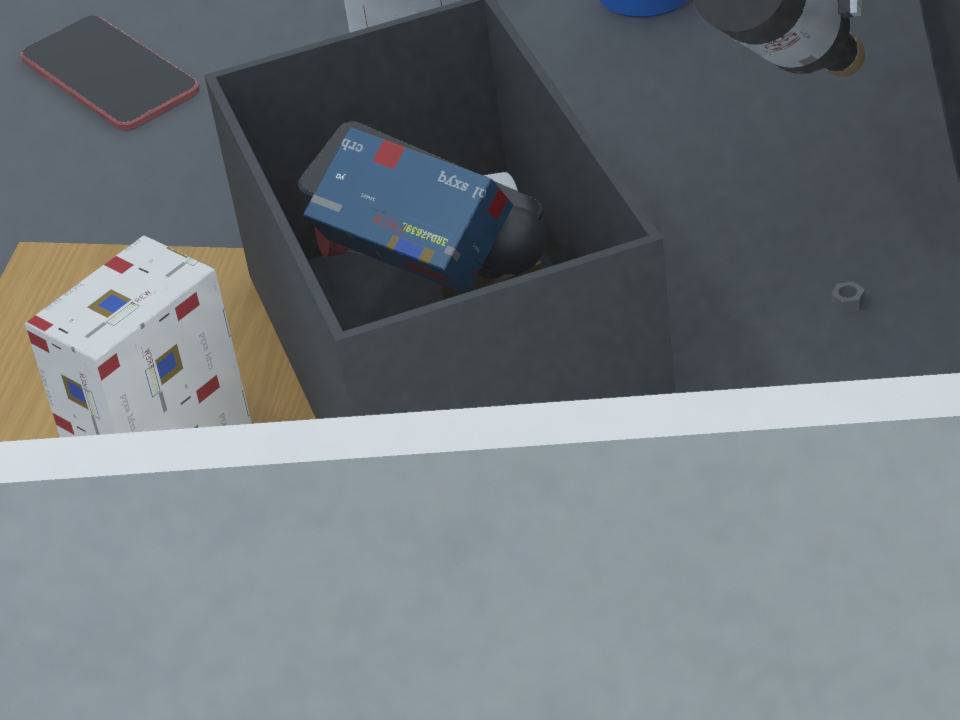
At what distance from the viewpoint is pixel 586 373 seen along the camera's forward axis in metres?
1.447

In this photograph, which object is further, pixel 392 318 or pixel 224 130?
pixel 224 130

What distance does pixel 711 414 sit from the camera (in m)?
0.773

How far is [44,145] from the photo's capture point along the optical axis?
1.853 metres

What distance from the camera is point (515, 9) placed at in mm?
1922

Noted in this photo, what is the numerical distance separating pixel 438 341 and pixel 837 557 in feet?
2.010

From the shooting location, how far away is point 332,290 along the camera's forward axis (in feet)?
5.482

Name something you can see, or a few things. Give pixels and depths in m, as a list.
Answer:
- box (139, 348): 1.417 m
- phone (110, 72): 1.905 m

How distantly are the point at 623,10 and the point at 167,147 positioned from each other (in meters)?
0.370

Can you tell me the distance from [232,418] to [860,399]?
78.7 cm

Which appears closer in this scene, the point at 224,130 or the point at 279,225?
the point at 279,225

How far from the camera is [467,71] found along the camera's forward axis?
1.650 meters

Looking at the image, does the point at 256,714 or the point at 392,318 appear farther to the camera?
the point at 392,318

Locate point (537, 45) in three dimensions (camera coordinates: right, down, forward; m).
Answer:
(0.045, -0.244, 1.880)

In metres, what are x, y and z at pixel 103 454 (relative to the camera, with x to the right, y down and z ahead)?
(-0.123, 0.031, 0.792)

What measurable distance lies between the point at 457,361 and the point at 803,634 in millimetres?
601

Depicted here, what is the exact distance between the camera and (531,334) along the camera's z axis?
1414 millimetres

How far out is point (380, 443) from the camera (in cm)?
78.0
